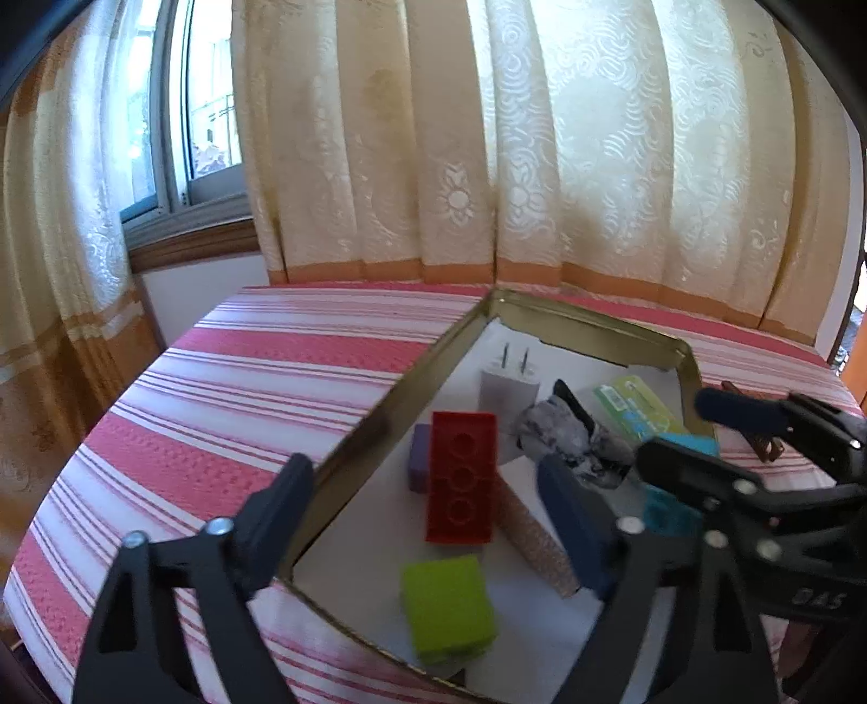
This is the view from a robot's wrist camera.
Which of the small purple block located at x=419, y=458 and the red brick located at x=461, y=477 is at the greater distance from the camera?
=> small purple block
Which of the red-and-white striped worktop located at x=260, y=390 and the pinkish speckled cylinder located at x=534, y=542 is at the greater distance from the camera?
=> red-and-white striped worktop
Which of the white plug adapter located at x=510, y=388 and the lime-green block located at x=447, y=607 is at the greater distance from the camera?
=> white plug adapter
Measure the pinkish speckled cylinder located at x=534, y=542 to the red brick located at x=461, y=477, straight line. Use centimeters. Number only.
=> 4.8
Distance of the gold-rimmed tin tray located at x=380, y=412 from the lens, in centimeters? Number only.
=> 17.5
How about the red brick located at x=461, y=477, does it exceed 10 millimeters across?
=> Yep
